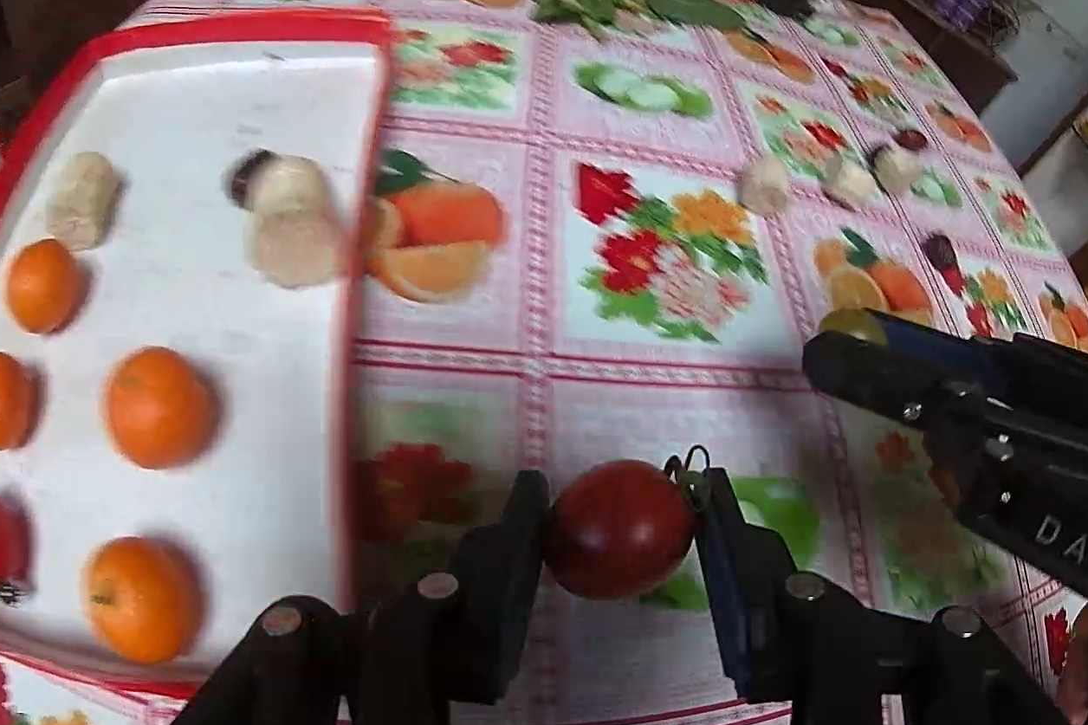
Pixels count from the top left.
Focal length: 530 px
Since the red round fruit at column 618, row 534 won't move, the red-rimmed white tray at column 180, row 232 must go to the right in the image to meet it.
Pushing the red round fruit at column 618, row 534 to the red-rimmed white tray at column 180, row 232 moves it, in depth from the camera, farther
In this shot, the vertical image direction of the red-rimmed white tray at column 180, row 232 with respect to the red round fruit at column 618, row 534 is up.
